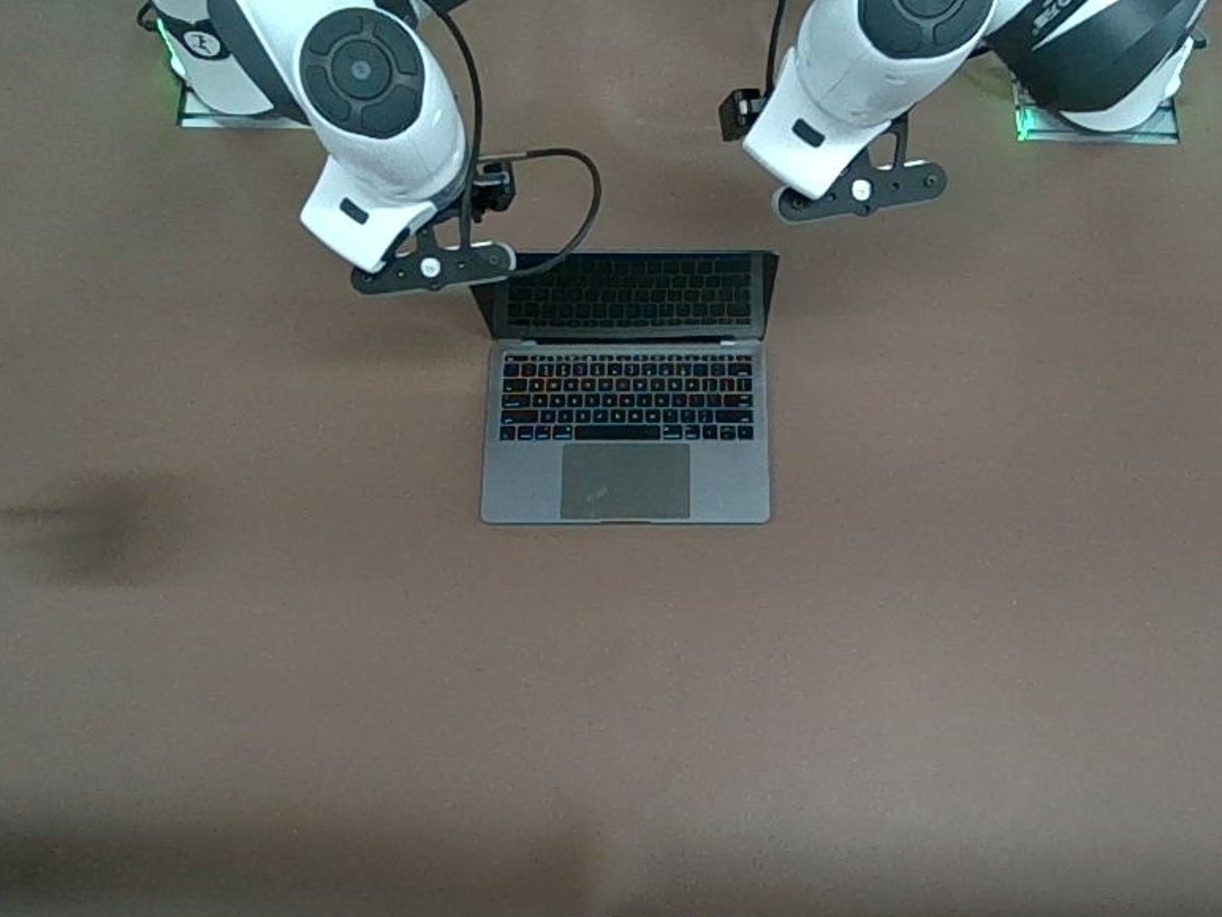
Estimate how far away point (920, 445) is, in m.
1.120
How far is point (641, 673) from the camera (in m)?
1.041
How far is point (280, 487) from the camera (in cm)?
110.3
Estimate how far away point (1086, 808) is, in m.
1.000
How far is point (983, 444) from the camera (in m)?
1.123
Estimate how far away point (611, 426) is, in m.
1.116
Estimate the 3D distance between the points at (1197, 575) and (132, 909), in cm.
110.3
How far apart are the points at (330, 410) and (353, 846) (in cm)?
45.5
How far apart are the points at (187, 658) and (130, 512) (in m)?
0.177
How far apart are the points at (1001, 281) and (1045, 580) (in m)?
0.352
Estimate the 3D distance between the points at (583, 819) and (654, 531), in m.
0.297
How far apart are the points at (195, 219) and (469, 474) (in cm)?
46.5
